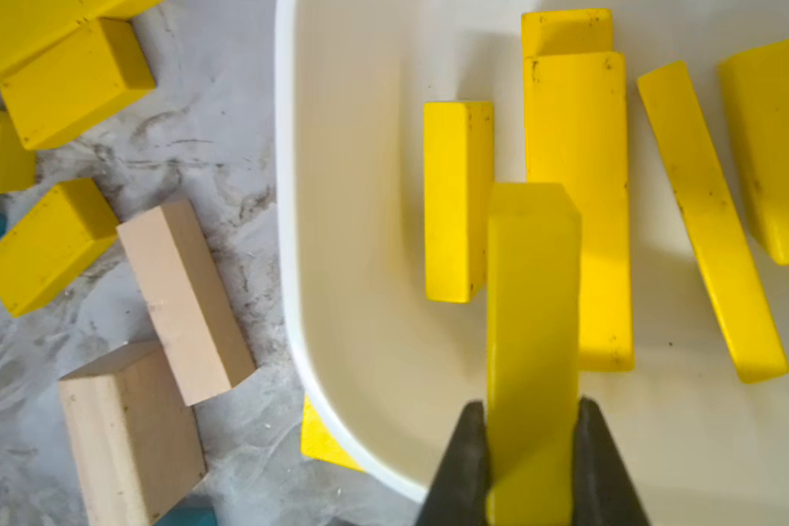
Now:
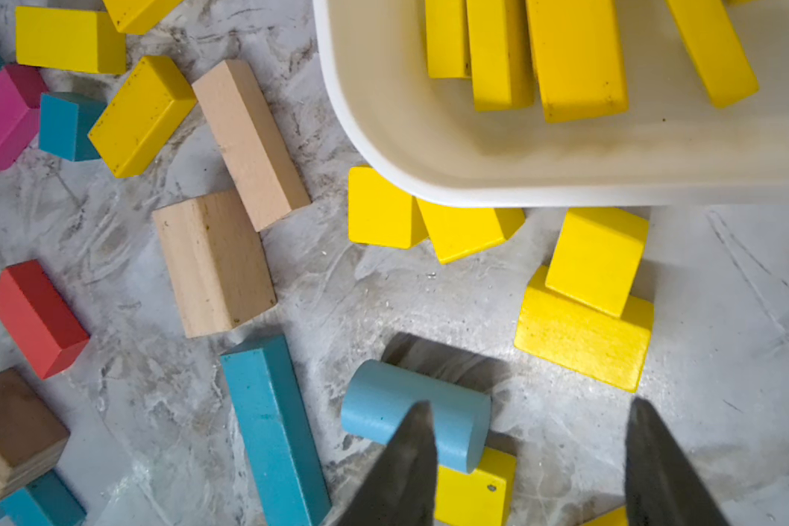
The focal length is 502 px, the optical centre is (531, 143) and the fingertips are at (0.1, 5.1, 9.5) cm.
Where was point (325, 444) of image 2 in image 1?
out of view
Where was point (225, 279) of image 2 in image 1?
[144, 467]
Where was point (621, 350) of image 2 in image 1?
out of view
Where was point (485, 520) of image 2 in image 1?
out of view
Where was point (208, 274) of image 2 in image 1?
[123, 464]
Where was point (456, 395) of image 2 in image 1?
out of view
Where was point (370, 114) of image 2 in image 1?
[333, 351]
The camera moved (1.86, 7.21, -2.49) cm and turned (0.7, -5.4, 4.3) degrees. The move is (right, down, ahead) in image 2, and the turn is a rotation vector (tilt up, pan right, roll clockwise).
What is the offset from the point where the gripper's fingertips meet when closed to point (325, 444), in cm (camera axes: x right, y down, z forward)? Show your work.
In image 1: out of view, so can't triangulate
Depth by eye ≈ 25.8 cm
Right of the camera ≈ -10.6 cm
Down from the camera ≈ 14.4 cm
From the fingertips = (right, down, depth) - fingertips = (-10.6, 14.4, 25.8) - (0.1, 5.1, 9.5) = (-10.7, 9.3, 16.3) cm
Would closing now pinch that exact spot? no
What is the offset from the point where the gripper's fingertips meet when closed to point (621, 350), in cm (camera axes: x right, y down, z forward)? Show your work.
In image 1: out of view, so can't triangulate
Depth by eye ≈ 18.5 cm
Right of the camera ≈ 3.3 cm
Down from the camera ≈ 7.1 cm
From the fingertips = (right, down, depth) - fingertips = (3.3, 7.1, 18.5) - (0.1, 5.1, 9.5) = (3.2, 2.0, 9.0) cm
Would closing now pinch that exact spot? no
